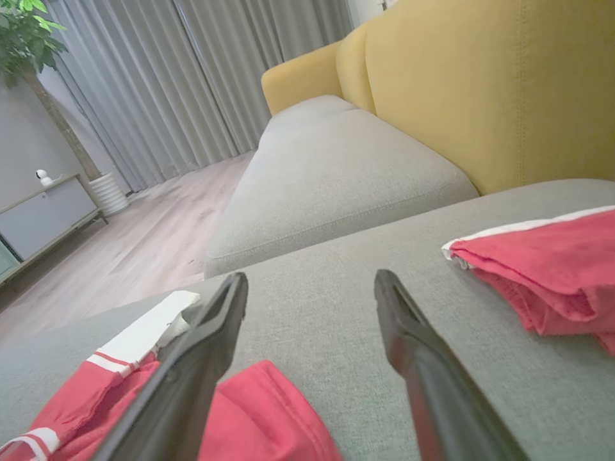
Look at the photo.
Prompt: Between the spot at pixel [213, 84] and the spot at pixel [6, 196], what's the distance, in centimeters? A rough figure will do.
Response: 211

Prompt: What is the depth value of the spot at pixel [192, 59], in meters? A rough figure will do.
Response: 3.31

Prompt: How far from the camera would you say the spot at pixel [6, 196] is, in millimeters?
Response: 2352

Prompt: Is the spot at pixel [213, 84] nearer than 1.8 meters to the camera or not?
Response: No.

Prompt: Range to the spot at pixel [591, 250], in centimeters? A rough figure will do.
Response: 22

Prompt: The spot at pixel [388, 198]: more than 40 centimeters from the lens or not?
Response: Yes.

